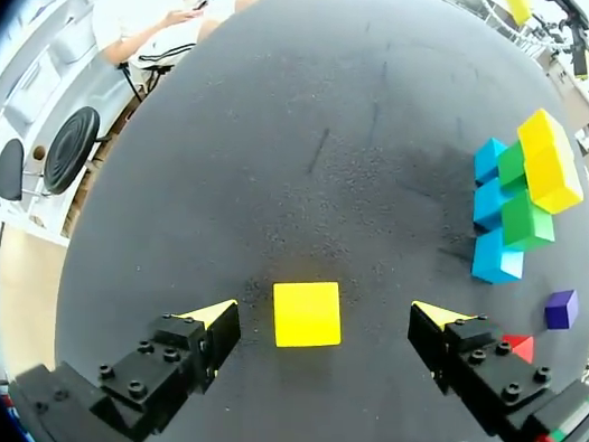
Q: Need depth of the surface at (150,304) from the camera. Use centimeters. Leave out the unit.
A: 13.0
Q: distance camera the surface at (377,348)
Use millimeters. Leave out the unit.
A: 123
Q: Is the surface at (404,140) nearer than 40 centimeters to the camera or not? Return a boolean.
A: True
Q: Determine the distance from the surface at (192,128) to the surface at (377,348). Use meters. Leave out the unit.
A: 0.209
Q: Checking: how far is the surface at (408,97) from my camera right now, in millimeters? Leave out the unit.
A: 180
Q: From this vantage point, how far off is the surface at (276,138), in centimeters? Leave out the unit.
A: 16.4
